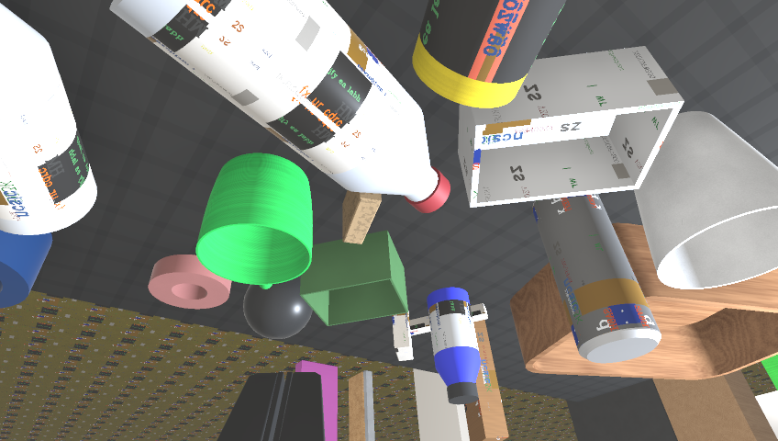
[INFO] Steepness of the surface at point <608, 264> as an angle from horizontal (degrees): 90
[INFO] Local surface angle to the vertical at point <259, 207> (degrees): 1
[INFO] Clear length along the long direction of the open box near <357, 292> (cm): 7.8
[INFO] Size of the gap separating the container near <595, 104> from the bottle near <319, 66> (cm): 1.1
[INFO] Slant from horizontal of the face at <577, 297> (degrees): 90
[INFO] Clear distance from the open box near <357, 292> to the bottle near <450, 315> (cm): 6.3
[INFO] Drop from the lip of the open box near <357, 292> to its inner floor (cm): 4.8
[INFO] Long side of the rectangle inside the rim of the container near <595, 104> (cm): 10.3
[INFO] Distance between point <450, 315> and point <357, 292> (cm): 10.3
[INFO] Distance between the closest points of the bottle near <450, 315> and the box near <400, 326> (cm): 2.3
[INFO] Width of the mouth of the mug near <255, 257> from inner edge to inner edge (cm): 7.3
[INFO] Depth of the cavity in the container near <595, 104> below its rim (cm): 4.8
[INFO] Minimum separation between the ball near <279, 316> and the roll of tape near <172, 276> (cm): 1.8
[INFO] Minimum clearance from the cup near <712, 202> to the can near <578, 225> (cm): 1.3
